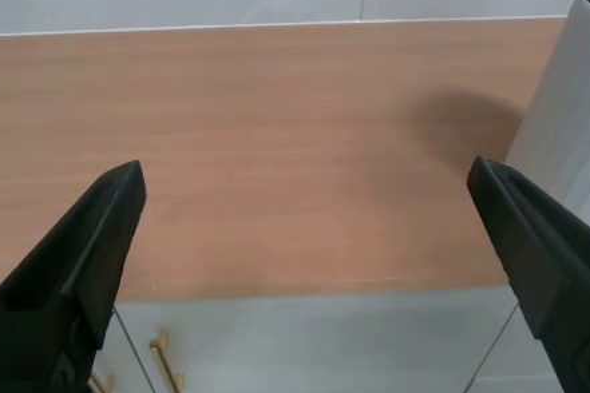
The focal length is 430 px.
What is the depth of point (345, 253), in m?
0.389
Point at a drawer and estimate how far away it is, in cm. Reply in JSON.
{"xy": [360, 354], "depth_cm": 47.5}
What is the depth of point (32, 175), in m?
0.479
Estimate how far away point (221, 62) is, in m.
0.697
